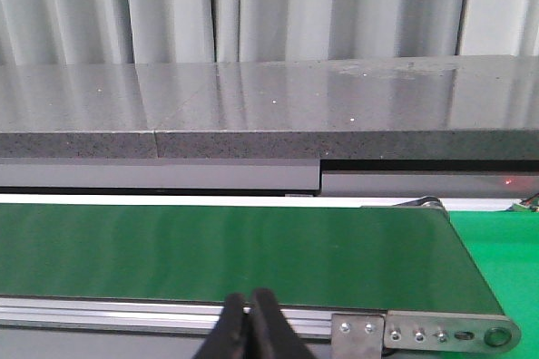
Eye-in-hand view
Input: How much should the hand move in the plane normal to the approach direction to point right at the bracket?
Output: right: 0.069 m / down: 0.109 m
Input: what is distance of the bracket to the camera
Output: approximately 0.290 m
